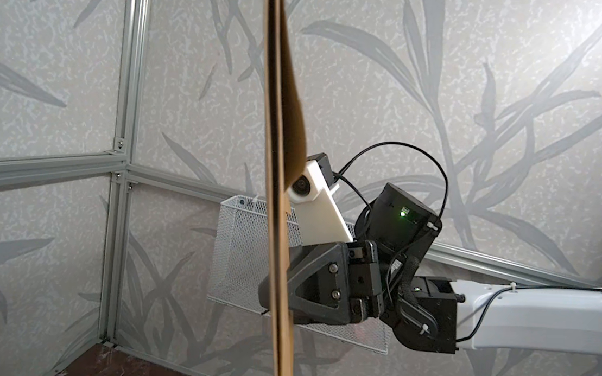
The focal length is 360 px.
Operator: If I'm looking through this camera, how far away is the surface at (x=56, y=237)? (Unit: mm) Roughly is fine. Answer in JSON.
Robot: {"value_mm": 657}
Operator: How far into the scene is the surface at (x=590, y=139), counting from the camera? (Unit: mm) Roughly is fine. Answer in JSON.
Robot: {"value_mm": 652}
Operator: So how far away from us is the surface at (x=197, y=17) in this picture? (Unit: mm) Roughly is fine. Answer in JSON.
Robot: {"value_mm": 736}
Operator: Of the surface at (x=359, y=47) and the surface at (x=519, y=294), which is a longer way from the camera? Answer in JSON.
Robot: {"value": "surface at (x=359, y=47)"}
